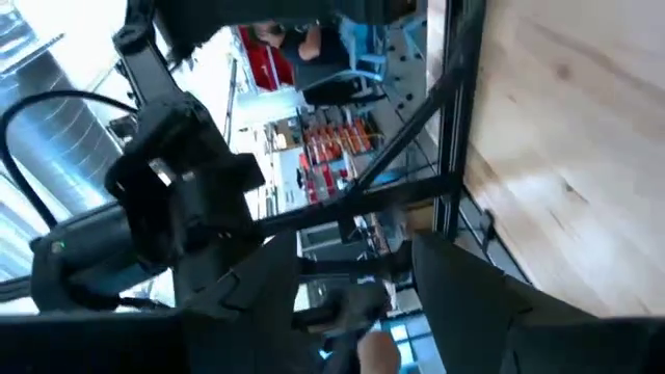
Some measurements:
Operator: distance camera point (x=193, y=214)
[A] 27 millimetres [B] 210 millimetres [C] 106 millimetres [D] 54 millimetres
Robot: [B] 210 millimetres
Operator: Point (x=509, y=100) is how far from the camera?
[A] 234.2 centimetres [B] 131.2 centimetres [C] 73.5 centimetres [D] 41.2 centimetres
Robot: [D] 41.2 centimetres
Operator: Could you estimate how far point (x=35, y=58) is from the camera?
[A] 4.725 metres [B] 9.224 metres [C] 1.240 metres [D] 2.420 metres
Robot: [D] 2.420 metres
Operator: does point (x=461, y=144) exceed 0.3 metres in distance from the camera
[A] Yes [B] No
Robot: [A] Yes
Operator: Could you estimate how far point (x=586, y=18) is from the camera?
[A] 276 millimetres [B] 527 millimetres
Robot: [A] 276 millimetres
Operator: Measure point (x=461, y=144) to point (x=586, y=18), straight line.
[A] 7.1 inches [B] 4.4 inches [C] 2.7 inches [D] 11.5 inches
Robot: [D] 11.5 inches
